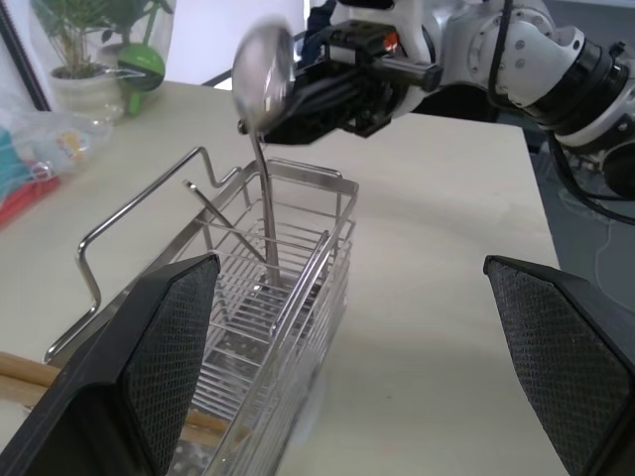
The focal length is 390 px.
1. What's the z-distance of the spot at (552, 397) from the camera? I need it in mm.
74 mm.
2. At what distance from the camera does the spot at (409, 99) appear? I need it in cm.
24.4 cm.
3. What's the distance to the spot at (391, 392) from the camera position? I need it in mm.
307 mm.
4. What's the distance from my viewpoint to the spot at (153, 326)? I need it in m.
0.065 m.
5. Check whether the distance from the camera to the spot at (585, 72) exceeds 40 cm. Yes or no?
No.
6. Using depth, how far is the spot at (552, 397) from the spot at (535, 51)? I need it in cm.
25.5 cm.
